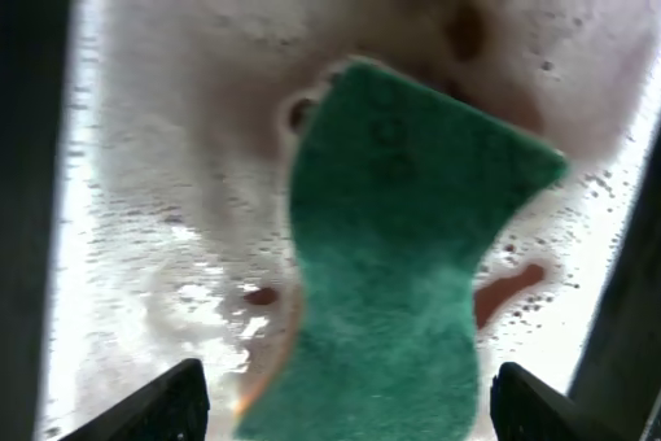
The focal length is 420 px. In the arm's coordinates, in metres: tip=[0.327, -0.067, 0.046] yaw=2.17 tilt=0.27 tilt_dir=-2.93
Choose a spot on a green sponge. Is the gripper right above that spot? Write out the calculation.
Green sponge: at (386, 261)
Where the gripper would land: (337, 332)
Gap right in the picture ≈ 0.013 m
Gap up in the picture ≈ 0.023 m
Picture right, in the arm's axes = (cos(yaw), sin(yaw)) = (cos(2.17), sin(2.17)) = (-0.564, 0.826)
Picture up, in the arm's axes = (-sin(yaw), cos(yaw)) = (-0.826, -0.564)
Move = gap right × picture right + gap up × picture up = 0.013 × (-0.564, 0.826) + 0.023 × (-0.826, -0.564) = (-0.026, -0.002) m
New position = tip + move = (0.327, -0.067) + (-0.026, -0.002) = (0.301, -0.069) m
Length of the move = √((-0.026)² + (-0.002)²) = 0.026 m
Lined up (within 0.02 m)? 0.026 ≥ 0.02, so no
